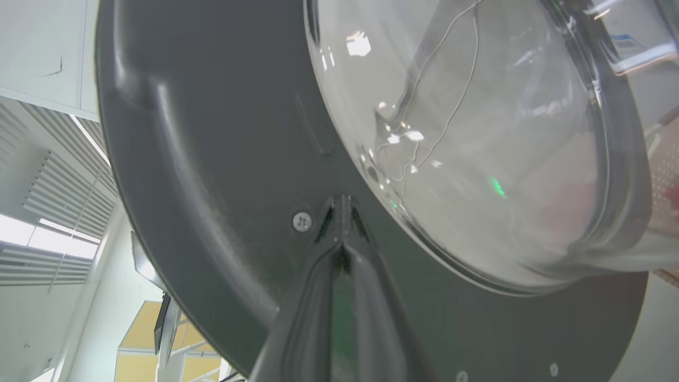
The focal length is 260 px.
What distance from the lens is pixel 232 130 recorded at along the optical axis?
0.122 metres

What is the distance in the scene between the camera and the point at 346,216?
4.25 inches
